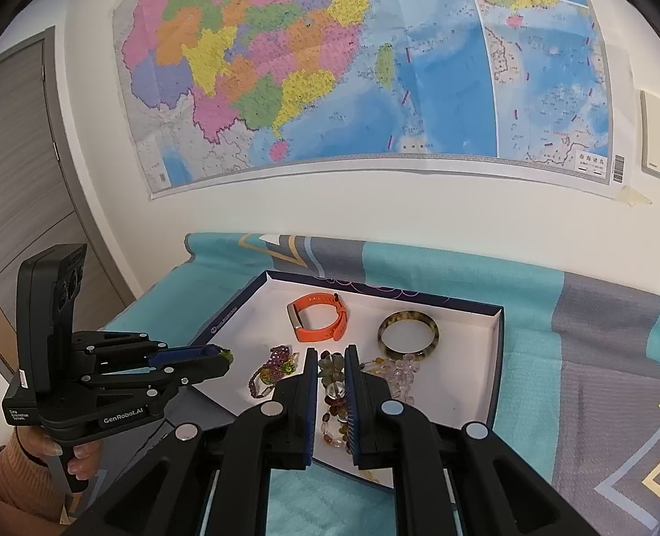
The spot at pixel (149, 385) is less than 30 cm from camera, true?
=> yes
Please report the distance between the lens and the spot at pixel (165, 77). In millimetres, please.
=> 368
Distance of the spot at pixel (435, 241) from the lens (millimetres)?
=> 313
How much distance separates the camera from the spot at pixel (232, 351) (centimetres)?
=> 29.3
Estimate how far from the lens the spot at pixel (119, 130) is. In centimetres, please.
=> 55.5
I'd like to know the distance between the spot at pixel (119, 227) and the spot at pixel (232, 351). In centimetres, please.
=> 108.1
